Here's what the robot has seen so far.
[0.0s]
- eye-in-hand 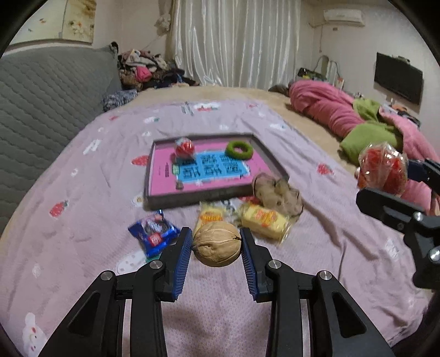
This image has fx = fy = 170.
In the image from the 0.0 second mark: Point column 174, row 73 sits 158.8 cm from the camera.
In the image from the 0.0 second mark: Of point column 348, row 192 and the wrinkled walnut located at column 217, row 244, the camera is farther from point column 348, row 192.
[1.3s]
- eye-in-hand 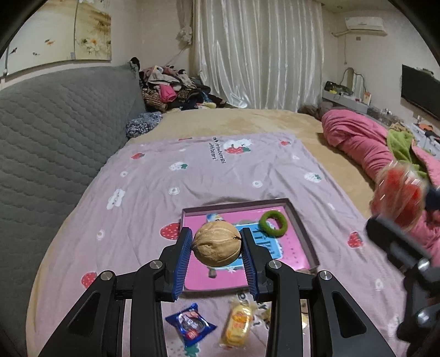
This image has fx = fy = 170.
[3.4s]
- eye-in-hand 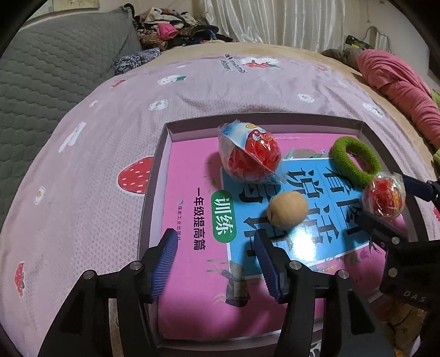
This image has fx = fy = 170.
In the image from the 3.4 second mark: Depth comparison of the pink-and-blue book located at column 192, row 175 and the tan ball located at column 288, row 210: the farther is the pink-and-blue book.
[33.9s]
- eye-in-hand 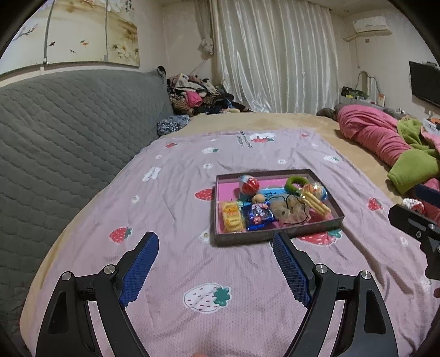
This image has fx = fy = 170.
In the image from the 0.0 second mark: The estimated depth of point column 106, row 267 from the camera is 20.0 cm.
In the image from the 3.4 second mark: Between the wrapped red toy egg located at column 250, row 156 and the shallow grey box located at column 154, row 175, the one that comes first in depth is the wrapped red toy egg.
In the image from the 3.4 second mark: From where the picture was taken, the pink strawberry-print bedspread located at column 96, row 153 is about 21.2 cm away.
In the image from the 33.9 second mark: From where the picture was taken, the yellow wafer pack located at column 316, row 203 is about 33.8 cm away.
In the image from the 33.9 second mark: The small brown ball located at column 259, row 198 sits 41.0 cm from the camera.
